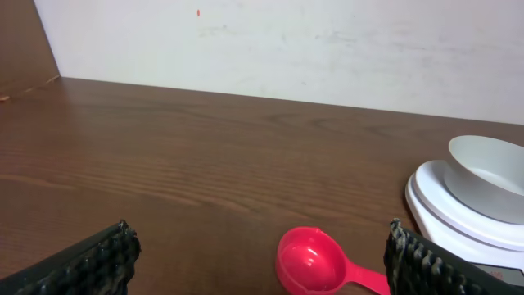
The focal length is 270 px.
<question>Camera distance of the scoop at pixel [315, 269]? Answer in a sentence.</question>
<answer>From the lens, the scoop at pixel [315, 269] is about 9.9 in away.</answer>
<question>How far in front of the end effector tip, along its axis, is the scale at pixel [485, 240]? Answer in a sentence.</question>
<answer>Projected onto the approach axis, the distance from the fingertips to the scale comes to 5.0 in.</answer>
<question>With depth held fixed, what translation aligns the gripper with the scoop at pixel [315, 269]? Answer in a sentence.</question>
<answer>The alignment correction needed for the scoop at pixel [315, 269] in the tool frame is 2.0 in to the right and 5.6 in down.</answer>
<question>Checking alignment with the scale: does the arm go left or right? Answer in a sentence.</question>
<answer>With respect to the fingers, the scale is located on the right.</answer>
